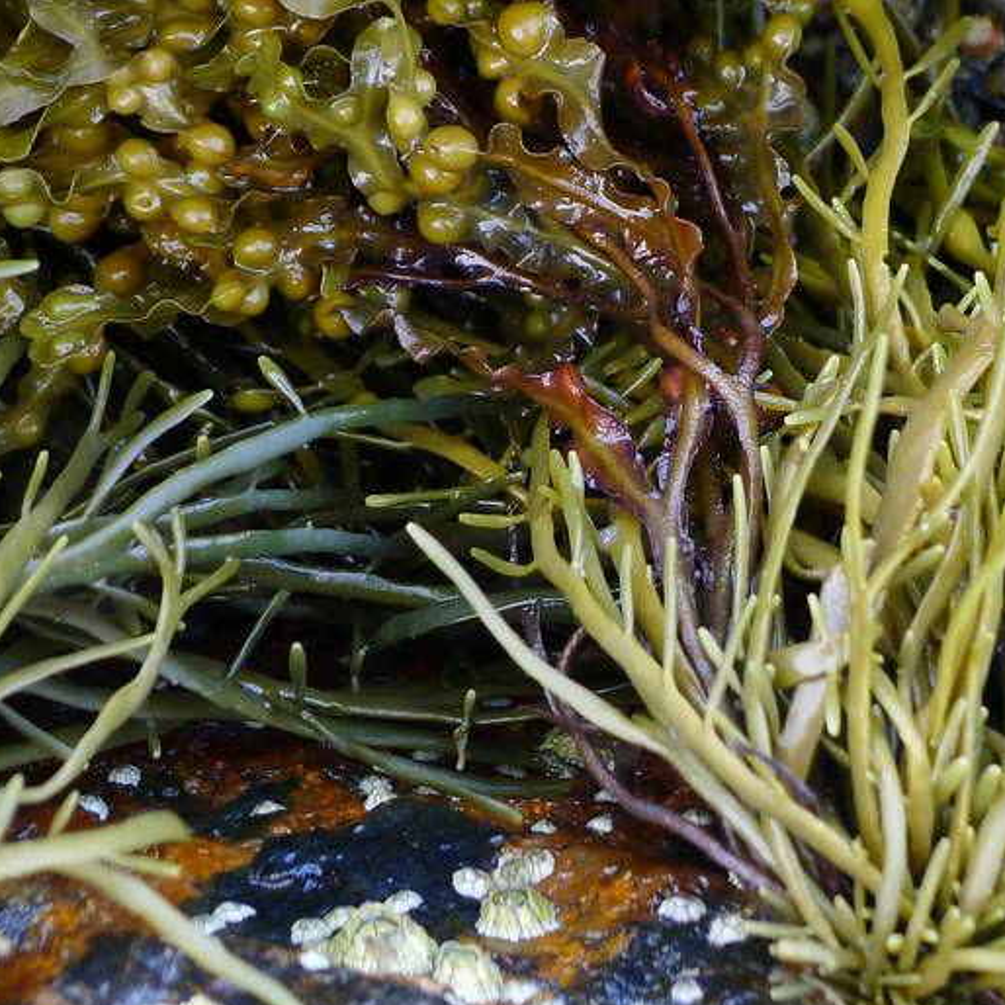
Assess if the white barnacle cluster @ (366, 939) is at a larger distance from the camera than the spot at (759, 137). No.
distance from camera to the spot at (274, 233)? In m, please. 0.271
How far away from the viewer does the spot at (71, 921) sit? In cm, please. 22.3
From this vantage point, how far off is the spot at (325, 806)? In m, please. 0.251
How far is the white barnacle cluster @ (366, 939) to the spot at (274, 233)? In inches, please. 4.2
